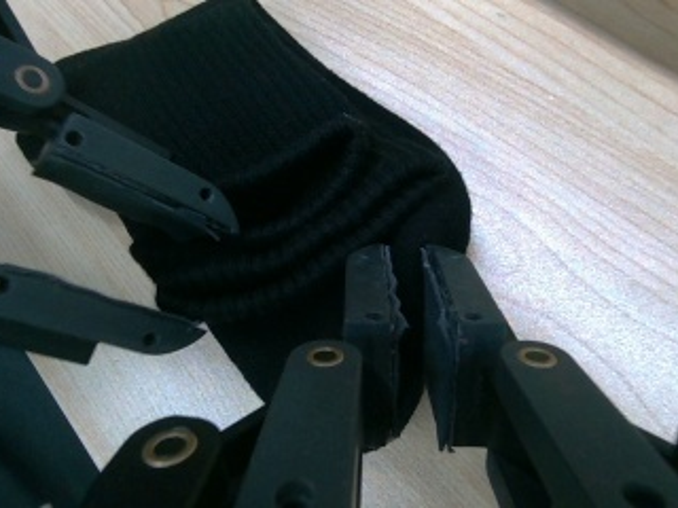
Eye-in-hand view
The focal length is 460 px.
How far back from the lens is pixel (511, 483)? A rough figure will do.
6 cm
What's the depth of pixel (242, 56) in this frame? A rough figure will do.
14 cm
What's the depth to the sock located at (265, 136)? A rough figure will do.
12 cm
I'd like to know which is nearer the camera: pixel (513, 426) or pixel (433, 225).
pixel (513, 426)
What's the depth of pixel (386, 367) in this frame? A rough figure will do.
7 cm
Judge whether pixel (651, 261) lies more than 20 cm away from the camera. True or false?
false
At what distance from the camera does pixel (189, 87) appear? A rough figure will do.
14 cm
